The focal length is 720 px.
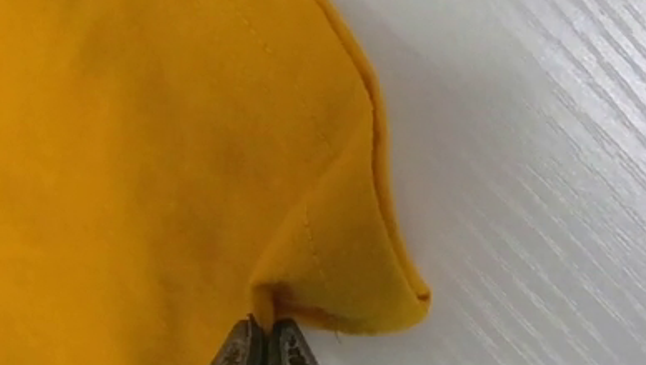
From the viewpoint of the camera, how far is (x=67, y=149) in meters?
0.162

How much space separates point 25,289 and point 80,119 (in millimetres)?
44

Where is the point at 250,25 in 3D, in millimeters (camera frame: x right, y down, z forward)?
(-15, -32, 150)

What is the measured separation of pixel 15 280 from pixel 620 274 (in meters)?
0.135

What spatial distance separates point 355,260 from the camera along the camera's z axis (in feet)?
0.485

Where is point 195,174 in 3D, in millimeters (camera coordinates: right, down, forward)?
(-28, -2, 154)

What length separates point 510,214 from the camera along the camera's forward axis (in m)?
0.144

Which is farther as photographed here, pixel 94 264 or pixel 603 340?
pixel 94 264

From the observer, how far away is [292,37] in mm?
148

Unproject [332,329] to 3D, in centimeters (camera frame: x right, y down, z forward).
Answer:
(0.2, 3.2, 15.3)

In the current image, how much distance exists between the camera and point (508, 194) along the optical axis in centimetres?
14.3

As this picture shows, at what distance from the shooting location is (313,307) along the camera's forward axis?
0.500 feet

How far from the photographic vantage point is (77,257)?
0.541 feet

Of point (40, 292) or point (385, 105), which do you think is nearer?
point (385, 105)

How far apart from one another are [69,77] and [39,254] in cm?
4.2

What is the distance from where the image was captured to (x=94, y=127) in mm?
159

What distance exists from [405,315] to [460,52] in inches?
2.12

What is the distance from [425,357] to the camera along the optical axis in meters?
0.150

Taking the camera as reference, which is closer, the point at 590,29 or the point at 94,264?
the point at 590,29

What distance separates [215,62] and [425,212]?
53 mm

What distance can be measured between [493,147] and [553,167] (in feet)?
0.039
